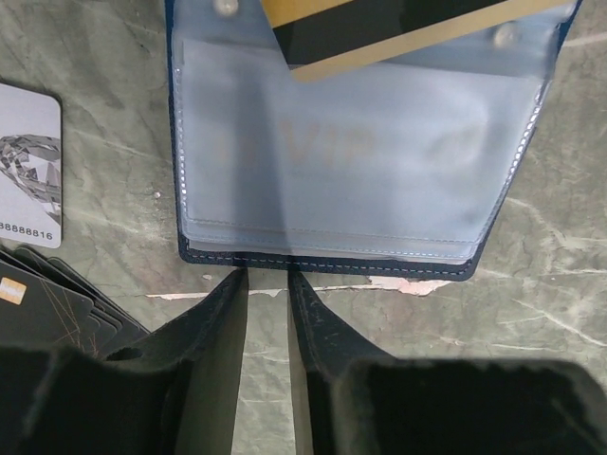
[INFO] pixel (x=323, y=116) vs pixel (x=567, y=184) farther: Pixel (x=567, y=184).
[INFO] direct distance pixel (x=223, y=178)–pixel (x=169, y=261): 4cm.
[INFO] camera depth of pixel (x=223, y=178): 12cm.
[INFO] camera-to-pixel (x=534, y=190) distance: 14cm.
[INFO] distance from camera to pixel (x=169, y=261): 15cm.
